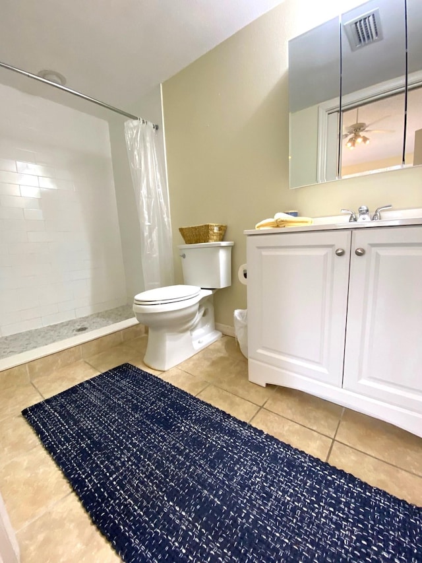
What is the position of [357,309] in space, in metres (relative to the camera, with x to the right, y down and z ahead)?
(0.54, 0.11, 0.87)

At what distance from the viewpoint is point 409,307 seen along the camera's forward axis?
0.78 metres

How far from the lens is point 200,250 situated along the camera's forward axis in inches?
63.6

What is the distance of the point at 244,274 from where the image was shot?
1384 millimetres

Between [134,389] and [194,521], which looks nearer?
[194,521]

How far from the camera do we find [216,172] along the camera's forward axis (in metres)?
1.70

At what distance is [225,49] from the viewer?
1531mm

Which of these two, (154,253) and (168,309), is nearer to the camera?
(168,309)

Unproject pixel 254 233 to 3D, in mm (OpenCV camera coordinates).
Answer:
(197, -220, 1074)

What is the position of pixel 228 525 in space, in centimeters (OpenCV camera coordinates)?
(5, 66, 64)

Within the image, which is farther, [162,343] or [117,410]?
[162,343]

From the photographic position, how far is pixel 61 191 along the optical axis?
2145 millimetres

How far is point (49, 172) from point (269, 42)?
1.94 metres

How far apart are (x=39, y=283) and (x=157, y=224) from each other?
3.82 feet

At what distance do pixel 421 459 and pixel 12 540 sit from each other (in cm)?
121

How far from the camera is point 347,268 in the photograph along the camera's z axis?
87 centimetres

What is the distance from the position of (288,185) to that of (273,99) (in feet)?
1.67

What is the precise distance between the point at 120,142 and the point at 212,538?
9.25 feet

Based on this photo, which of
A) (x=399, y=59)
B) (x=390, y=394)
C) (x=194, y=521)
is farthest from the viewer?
(x=399, y=59)

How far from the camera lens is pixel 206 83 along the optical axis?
5.41 ft

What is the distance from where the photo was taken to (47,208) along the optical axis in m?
2.07

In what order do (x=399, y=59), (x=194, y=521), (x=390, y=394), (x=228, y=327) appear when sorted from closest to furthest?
(x=194, y=521) → (x=390, y=394) → (x=399, y=59) → (x=228, y=327)

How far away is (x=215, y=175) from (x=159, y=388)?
4.72 ft
